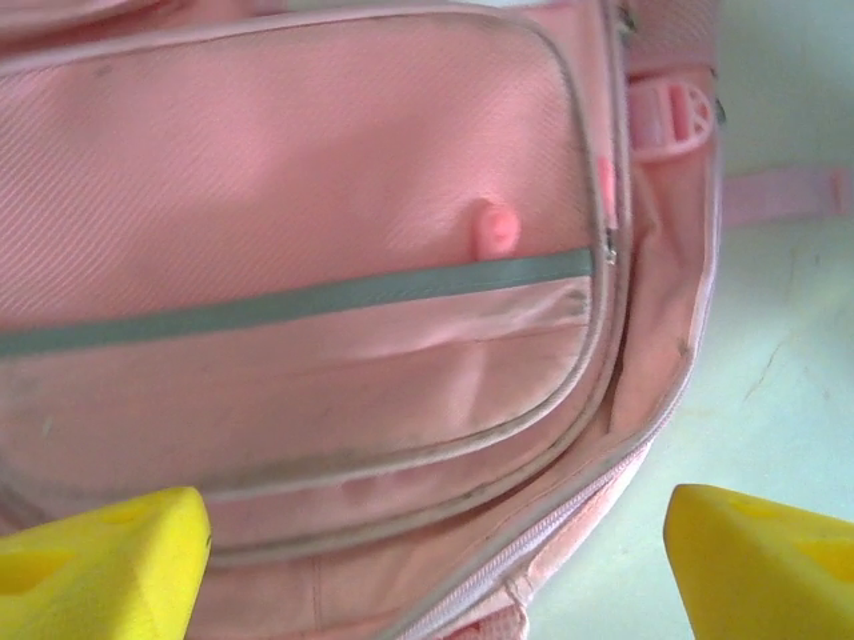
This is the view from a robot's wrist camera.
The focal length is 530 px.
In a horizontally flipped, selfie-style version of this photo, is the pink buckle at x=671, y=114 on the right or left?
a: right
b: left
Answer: b
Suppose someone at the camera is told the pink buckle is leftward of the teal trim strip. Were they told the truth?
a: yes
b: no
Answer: b
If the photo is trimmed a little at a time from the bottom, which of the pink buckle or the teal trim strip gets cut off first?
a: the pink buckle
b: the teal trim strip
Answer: b
